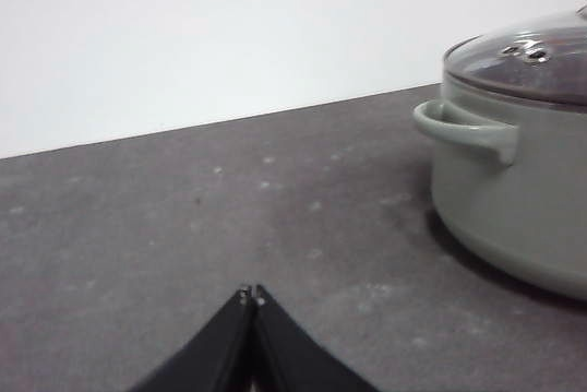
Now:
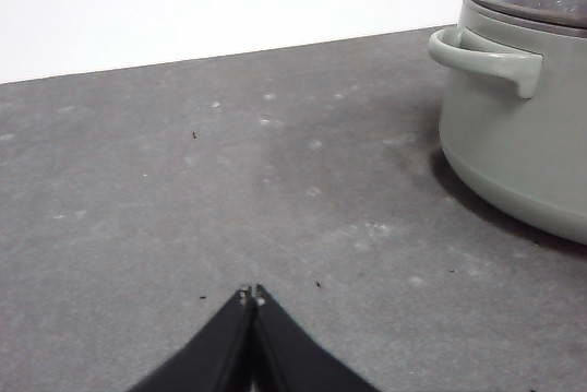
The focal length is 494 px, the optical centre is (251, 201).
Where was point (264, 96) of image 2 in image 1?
[264, 160]
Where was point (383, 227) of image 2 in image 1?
[384, 288]
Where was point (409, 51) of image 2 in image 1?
[400, 112]
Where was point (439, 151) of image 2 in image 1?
[433, 210]
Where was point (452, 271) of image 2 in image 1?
[453, 330]
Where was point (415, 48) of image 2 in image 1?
[405, 108]
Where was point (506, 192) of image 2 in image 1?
[499, 251]
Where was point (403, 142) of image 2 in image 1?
[398, 201]
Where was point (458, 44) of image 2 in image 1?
[441, 115]
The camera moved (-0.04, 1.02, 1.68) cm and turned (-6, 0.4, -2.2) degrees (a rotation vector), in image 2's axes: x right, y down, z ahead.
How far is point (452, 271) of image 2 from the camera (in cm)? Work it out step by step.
Same point in image 1: (453, 330)
Lens distortion: small
Without the rotation = (453, 330) rotated by (6, -0.4, 2.2) degrees = (441, 283)
Shift in y = 283 - 271 = 12 px
Pixels from centre = 283 - 201 = 82 px
Depth = (focal length × move down - pixels from centre × move ahead) / shift = (494 × 1.02 - 82 × 1.68) / 12 = (503.88 - 137.76) / 12 = 366.12 / 12 = 30.5 cm
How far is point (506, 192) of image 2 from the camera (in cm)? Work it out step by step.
Same point in image 1: (499, 251)
Lens distortion: small
Without the rotation = (499, 251) rotated by (6, -0.4, 2.2) degrees = (492, 208)
Shift in y = 208 - 192 = 16 px
Pixels from centre = 208 - 201 = 7 px
Depth = (focal length × move down - pixels from centre × move ahead) / shift = (494 × 1.02 - 7 × 1.68) / 16 = (503.88 - 11.76) / 16 = 492.12 / 16 = 30.8 cm
